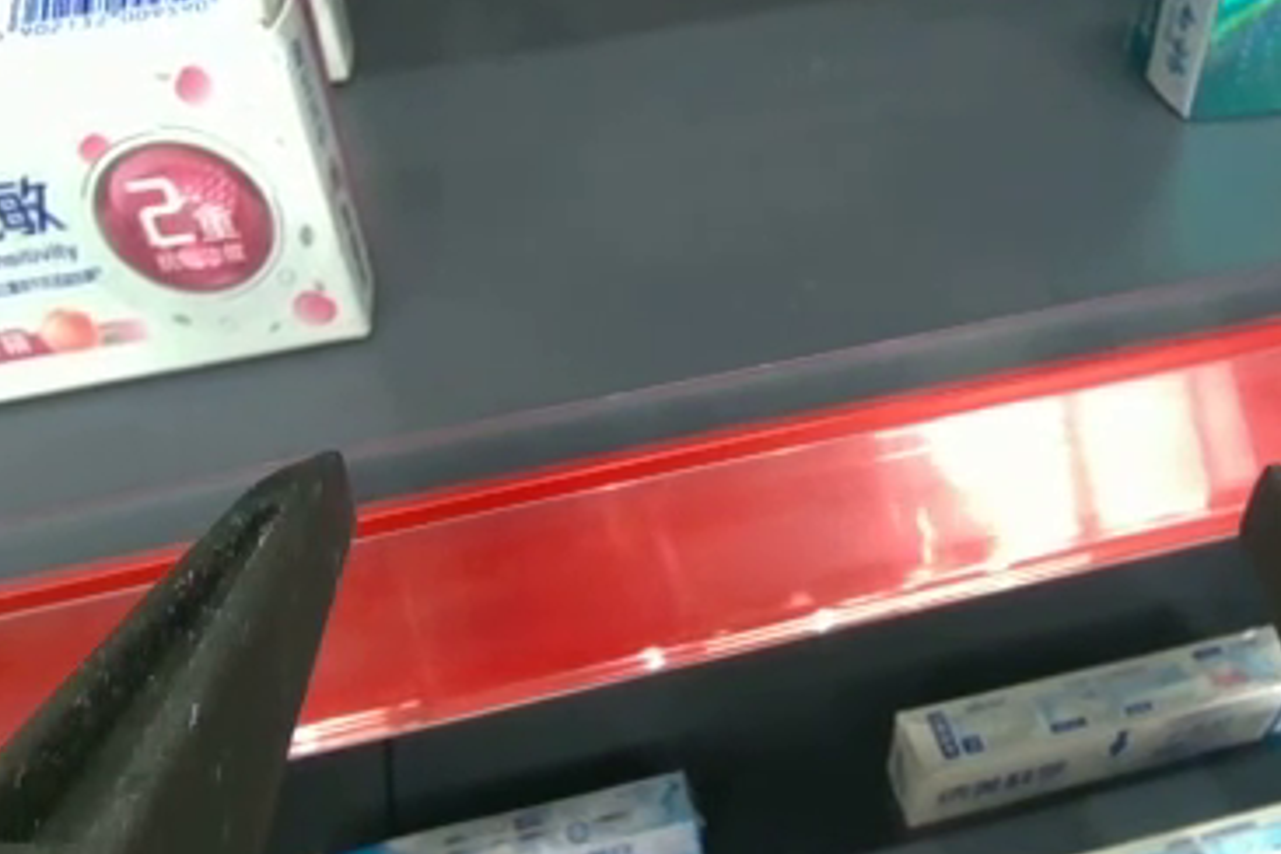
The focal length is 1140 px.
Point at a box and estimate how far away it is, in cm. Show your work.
Location: (1069, 729)
Edge pixels: (1079, 674), (1104, 779)
Size in the image = √((1104 − 1079)² + (779 − 674)²) = 108 px
True size ≈ 6.1 cm
Distance from the camera = focal length × true size / size in the image = 1140 × 6.1 / 108 = 64.4 cm
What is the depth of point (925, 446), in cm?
20.7
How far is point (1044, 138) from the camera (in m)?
0.260
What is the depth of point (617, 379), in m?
0.206
